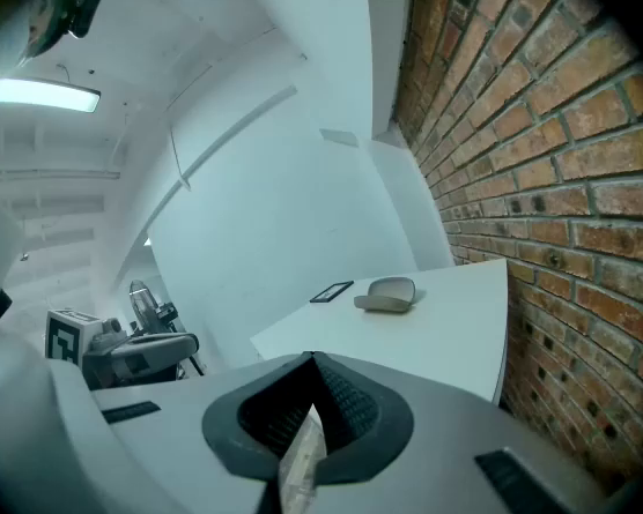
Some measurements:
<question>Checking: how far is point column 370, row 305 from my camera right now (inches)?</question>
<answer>Roughly 18.2 inches from the viewpoint.</answer>
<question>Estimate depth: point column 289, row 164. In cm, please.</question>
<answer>I'd estimate 105.9 centimeters.</answer>
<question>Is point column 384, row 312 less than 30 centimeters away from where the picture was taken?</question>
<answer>no</answer>
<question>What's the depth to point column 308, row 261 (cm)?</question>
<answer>Roughly 111.9 centimeters from the viewpoint.</answer>
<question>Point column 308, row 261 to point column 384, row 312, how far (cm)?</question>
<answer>71.7 centimeters or so.</answer>
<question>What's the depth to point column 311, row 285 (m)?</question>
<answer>That's 1.138 meters.</answer>
